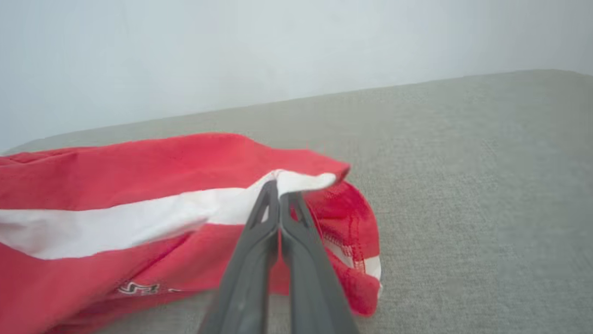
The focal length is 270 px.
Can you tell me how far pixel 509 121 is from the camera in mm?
285

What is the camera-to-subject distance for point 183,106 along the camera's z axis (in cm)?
64.6

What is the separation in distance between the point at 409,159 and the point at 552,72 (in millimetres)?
319

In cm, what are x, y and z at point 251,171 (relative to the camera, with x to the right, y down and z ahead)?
(-2.9, 0.3, 17.3)

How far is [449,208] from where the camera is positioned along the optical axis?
0.206 metres

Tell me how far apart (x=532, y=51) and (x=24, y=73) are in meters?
1.129

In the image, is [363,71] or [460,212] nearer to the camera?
[460,212]

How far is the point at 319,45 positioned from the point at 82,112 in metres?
0.617

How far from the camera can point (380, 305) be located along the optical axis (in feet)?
0.531

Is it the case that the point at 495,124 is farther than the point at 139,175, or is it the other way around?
the point at 495,124

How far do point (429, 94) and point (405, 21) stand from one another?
0.757 ft

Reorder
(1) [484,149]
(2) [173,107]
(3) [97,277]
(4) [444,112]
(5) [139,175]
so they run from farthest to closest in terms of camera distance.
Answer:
(2) [173,107], (4) [444,112], (1) [484,149], (5) [139,175], (3) [97,277]

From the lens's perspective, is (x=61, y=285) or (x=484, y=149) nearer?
(x=61, y=285)

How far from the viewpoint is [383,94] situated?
1.297ft

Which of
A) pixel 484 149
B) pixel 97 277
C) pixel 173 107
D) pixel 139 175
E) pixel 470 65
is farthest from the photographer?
pixel 173 107

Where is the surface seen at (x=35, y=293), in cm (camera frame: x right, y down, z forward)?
(-17.1, 8.3, 16.0)

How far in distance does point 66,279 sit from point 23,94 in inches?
30.51

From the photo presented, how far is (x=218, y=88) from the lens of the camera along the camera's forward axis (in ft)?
2.020

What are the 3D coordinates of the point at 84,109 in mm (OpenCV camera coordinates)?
(-538, -147, 664)

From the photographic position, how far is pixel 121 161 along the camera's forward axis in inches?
7.72

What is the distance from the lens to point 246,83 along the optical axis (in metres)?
0.605

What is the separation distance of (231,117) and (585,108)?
17.26 inches

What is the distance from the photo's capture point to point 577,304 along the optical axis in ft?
0.471
